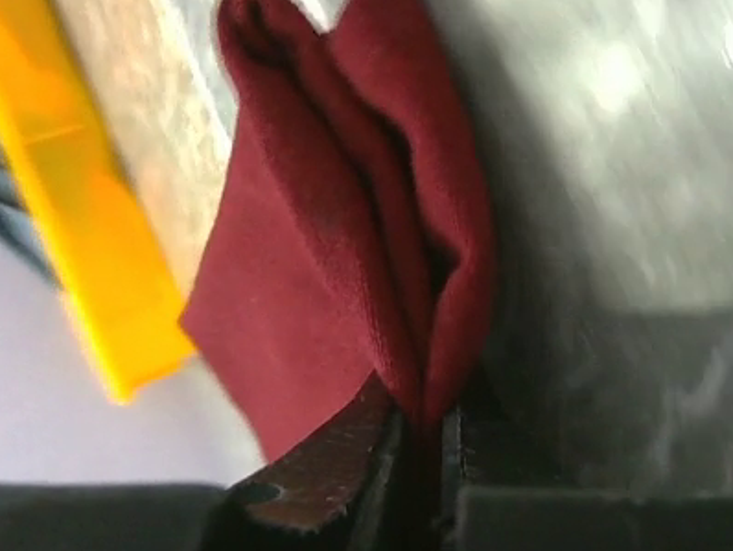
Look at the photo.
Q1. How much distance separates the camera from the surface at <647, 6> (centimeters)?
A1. Approximately 7.9 cm.

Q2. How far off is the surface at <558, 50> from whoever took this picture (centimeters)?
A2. Approximately 9.5 cm.

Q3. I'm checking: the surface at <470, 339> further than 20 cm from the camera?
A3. No.

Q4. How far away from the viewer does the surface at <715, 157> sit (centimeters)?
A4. Approximately 7.9 cm.

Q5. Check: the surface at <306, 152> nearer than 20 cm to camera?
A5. Yes.

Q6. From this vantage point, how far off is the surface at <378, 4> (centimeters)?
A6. Approximately 11.8 cm.

